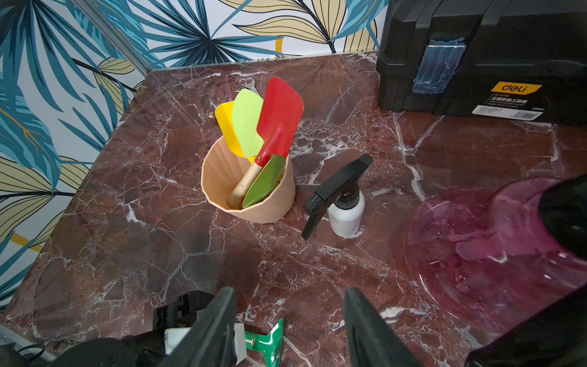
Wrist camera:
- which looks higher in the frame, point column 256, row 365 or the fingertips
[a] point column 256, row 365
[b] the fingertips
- b
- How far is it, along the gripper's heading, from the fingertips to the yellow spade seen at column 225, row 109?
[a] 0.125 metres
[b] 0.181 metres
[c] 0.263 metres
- c
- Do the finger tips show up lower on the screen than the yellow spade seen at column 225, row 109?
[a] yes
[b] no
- a
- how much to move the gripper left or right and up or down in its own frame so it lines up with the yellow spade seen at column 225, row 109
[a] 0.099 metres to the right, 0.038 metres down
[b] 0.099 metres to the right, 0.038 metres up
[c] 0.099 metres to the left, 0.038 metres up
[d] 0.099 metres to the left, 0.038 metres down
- c
